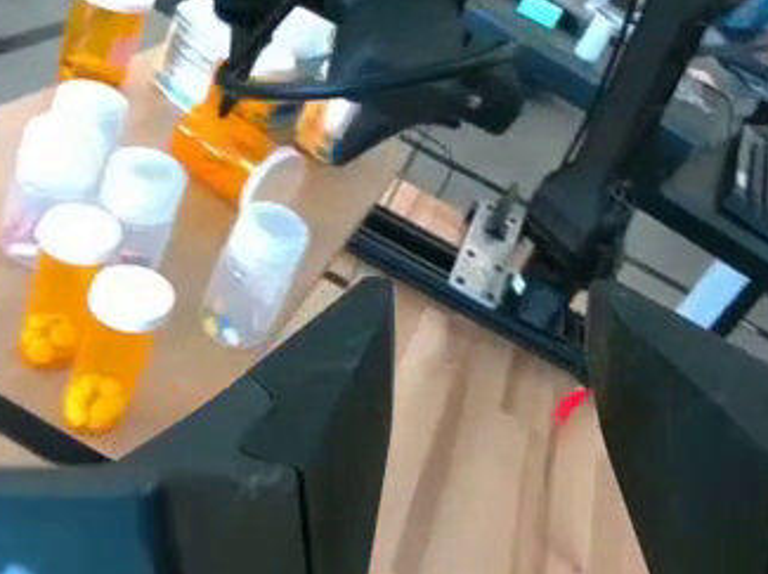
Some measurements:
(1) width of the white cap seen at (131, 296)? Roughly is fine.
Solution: About 27 mm
